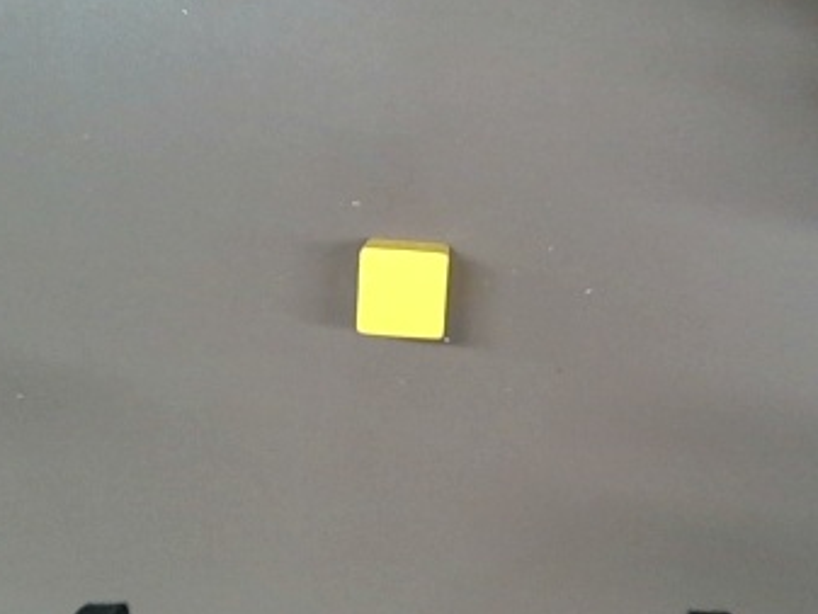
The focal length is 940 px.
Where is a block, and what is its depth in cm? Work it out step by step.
Location: (406, 275)
Edges: (399, 335), (406, 241)
Size in the image = √((406 - 399)² + (335 - 241)²) = 94 px
Physical size ≈ 5.3 cm
Depth = focal length × physical size / size in the image = 940 × 5.3 / 94 = 53.0 cm
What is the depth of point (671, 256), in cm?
57.5
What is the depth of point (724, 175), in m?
0.566
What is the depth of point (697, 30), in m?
0.552
